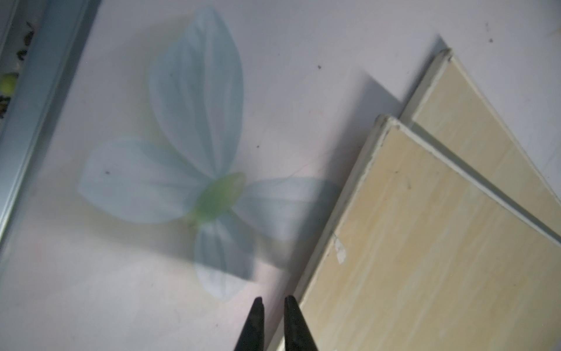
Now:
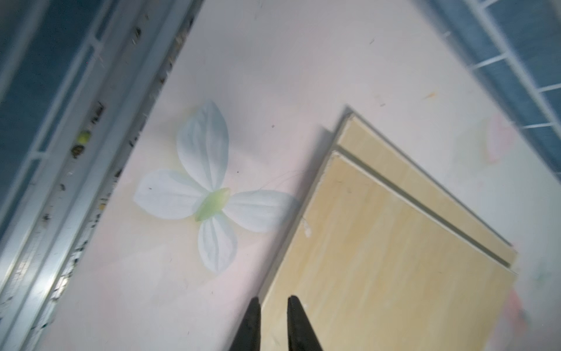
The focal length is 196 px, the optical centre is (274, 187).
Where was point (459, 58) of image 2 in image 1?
out of view
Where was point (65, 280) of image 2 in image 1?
out of view
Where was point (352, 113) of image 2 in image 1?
[450, 51]
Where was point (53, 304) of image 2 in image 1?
out of view
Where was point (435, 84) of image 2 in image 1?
out of view
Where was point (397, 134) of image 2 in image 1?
[503, 91]
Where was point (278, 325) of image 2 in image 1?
out of view
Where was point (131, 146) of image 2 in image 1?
[63, 92]
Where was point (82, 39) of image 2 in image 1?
out of view
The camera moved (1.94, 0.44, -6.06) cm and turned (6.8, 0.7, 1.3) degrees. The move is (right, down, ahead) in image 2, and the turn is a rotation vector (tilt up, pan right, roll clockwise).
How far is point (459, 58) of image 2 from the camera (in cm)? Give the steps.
Match in image 1: out of view, so can't triangulate
Estimated depth: about 20.2 cm
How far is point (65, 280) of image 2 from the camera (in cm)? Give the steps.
Match in image 1: out of view, so can't triangulate
Estimated depth: about 13.3 cm
